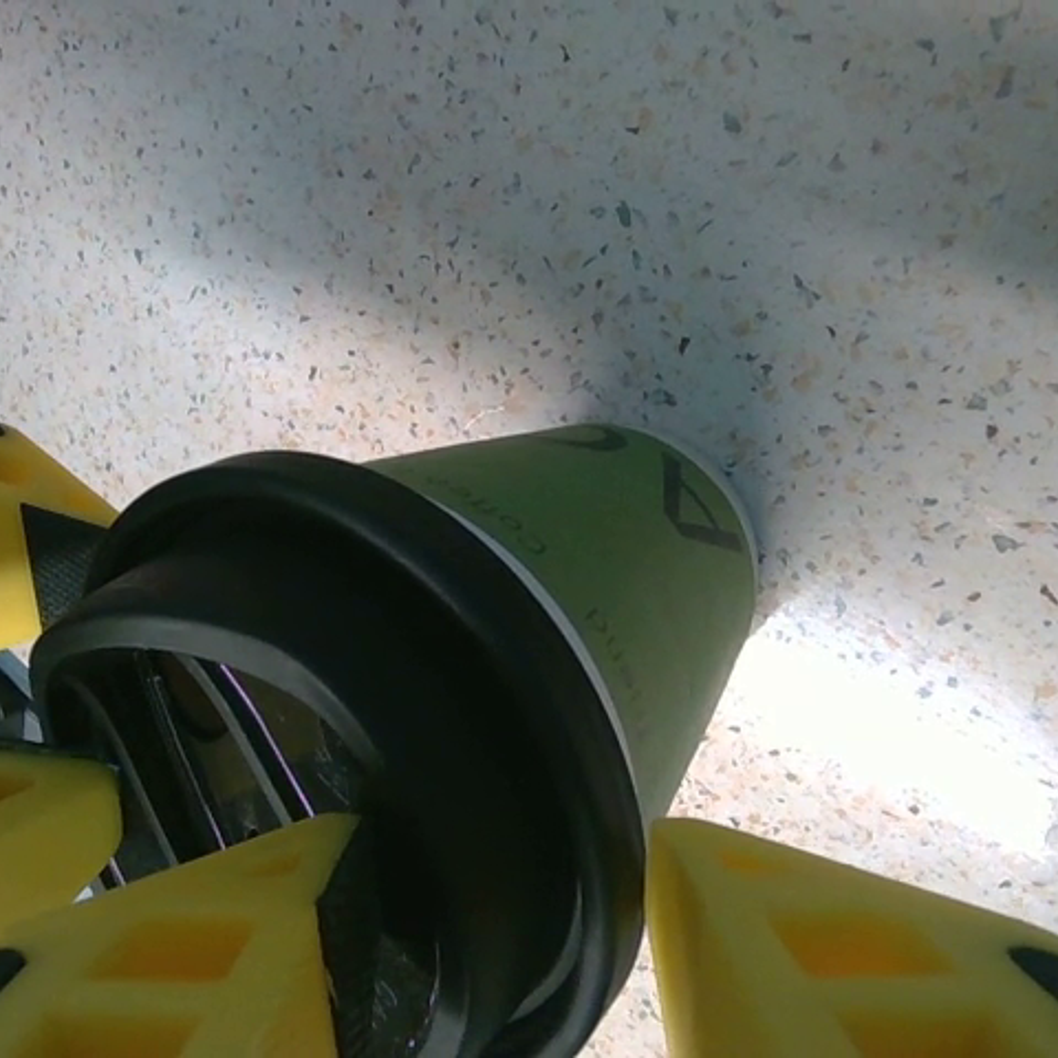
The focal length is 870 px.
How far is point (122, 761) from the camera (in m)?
0.109
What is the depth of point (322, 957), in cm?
6.9
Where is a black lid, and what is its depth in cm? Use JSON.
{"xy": [300, 571], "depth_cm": 9.2}
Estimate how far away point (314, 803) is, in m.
0.099
